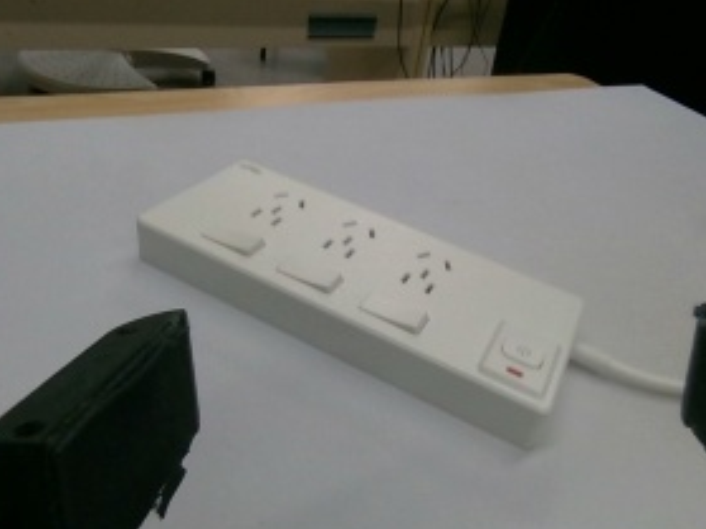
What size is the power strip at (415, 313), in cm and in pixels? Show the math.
True size: about 21.1 cm
Edges: (161, 205), (561, 376)
Apparent size = sqrt((561 - 161)^2 + (376 - 205)^2) = 435 px
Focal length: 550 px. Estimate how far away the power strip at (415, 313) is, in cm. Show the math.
Distance = focal length * true size / apparent size = 550 * 21.1 / 435 = 26.7 cm
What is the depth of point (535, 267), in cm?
33.7
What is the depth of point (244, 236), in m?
0.27
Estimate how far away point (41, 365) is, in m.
0.22
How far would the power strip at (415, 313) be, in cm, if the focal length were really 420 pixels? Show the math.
Distance = focal length * true size / apparent size = 420 * 21.1 / 435 = 20.4 cm
